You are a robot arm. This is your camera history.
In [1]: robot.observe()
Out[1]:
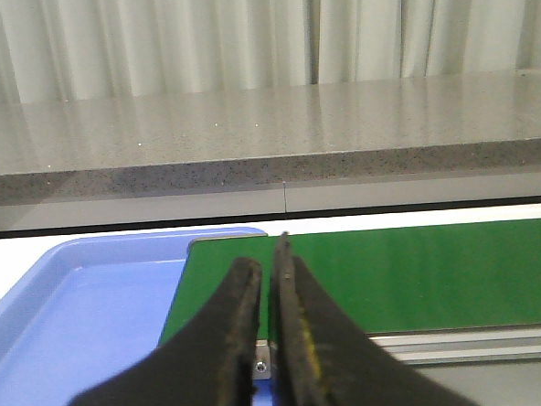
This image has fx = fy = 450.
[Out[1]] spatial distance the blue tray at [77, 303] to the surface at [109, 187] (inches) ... 7
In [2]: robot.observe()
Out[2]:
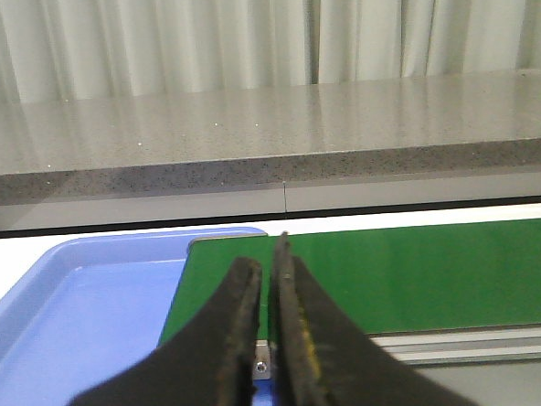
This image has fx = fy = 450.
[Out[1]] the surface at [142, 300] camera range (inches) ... 19
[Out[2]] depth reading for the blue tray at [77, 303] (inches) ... 19
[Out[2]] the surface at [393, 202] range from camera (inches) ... 25
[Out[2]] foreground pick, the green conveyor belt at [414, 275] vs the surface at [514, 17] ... green conveyor belt at [414, 275]
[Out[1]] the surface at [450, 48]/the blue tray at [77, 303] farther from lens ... surface at [450, 48]
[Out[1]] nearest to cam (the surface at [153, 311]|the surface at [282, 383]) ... surface at [282, 383]
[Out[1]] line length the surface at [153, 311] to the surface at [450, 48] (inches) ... 40
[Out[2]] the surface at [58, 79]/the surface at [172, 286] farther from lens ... surface at [58, 79]
